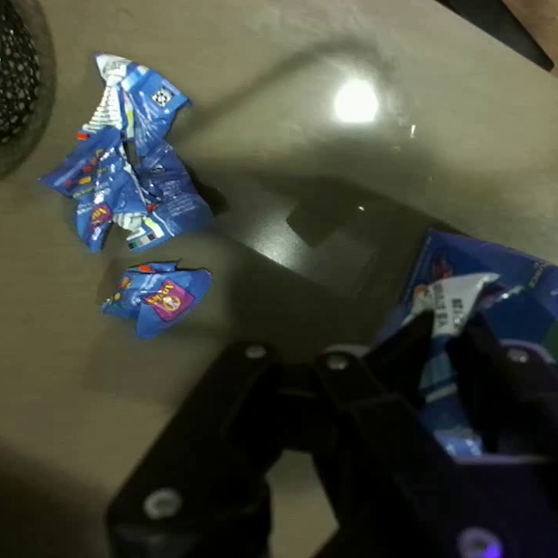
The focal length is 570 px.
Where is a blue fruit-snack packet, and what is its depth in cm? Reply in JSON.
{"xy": [161, 291], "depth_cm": 39.2}
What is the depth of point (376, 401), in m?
0.105
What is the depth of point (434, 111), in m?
0.399
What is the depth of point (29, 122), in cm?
38.9
